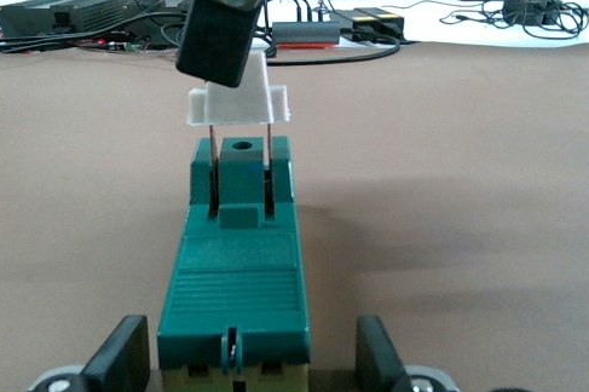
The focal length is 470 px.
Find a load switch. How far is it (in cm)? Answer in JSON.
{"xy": [235, 300], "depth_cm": 14.4}
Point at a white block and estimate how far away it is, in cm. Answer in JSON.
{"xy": [240, 103], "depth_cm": 19.9}
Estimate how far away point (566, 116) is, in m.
0.374
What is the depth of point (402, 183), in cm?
27.4
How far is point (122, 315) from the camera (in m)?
0.180
